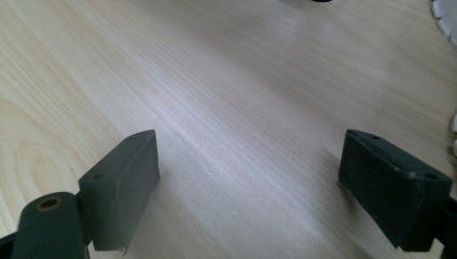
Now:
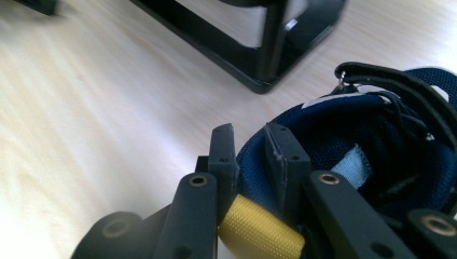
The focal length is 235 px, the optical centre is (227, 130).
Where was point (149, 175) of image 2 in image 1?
[183, 92]
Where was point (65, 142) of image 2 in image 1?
[58, 59]
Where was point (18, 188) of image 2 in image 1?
out of view
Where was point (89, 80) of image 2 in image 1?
out of view
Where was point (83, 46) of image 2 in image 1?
out of view
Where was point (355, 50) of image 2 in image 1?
out of view
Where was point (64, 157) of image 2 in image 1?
[56, 75]
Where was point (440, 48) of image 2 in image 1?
out of view
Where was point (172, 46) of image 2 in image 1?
out of view
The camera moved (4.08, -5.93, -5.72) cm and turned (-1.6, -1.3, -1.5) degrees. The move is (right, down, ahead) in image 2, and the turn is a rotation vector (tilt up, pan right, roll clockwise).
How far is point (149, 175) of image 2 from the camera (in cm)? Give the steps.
In image 1: (183, 92)
Lens distortion: small
Corrected for the turn = (183, 92) rotated by (1.6, 1.3, 1.5) degrees = (189, 84)
Parallax in y = 84 - 175 = -91 px
Pixels from centre = 84 - 130 = -46 px
Depth = (focal length * move down - pixels from centre * move ahead) / parallax = (235 * (-5.93) - (-46) * (-5.72)) / (-91) = (-1393.55 - 263.12) / (-91) = -1656.67 / (-91) = 18.2 cm
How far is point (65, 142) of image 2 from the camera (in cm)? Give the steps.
In image 1: (58, 59)
Lens distortion: small
Corrected for the turn = (58, 59) rotated by (1.6, 1.3, 1.5) degrees = (66, 49)
Parallax in y = 49 - 142 = -93 px
Pixels from centre = 49 - 130 = -81 px
Depth = (focal length * move down - pixels from centre * move ahead) / parallax = (235 * (-5.93) - (-81) * (-5.72)) / (-93) = (-1393.55 - 463.32) / (-93) = -1856.87 / (-93) = 20.0 cm
